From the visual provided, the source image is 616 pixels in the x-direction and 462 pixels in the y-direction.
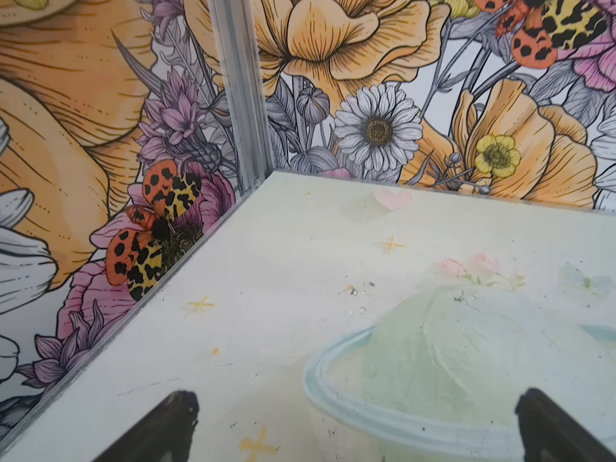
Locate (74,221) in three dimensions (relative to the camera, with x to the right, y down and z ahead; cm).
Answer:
(-19.6, -0.8, 31.9)

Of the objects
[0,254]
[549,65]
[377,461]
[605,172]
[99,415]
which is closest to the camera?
[377,461]

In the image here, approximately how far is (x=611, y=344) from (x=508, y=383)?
0.10 m

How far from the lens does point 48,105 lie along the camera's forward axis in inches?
11.23

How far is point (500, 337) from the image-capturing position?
0.830 ft

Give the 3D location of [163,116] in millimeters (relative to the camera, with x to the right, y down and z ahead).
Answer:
(-152, -117, 387)

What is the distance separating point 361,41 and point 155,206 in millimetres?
307

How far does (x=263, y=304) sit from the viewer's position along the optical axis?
12.23 inches

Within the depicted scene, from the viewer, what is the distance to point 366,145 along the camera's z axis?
1.588 feet

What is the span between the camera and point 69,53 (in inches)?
11.49

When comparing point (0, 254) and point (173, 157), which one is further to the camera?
point (173, 157)

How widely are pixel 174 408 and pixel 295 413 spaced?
0.16 metres

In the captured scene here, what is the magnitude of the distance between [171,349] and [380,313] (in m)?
0.17

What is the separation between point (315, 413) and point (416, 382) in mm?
74

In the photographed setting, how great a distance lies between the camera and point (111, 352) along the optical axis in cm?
29.1

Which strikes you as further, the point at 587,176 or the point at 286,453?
the point at 587,176

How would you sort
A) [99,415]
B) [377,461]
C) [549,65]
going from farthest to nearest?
1. [549,65]
2. [99,415]
3. [377,461]

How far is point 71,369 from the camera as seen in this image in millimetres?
340

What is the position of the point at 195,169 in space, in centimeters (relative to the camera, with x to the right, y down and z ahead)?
(-13.7, -7.3, 44.5)

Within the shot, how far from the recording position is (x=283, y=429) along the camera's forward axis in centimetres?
22.5

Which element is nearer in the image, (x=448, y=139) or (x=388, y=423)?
(x=388, y=423)

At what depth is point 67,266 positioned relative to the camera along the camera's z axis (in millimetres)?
320

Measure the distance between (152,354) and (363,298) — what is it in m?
0.17
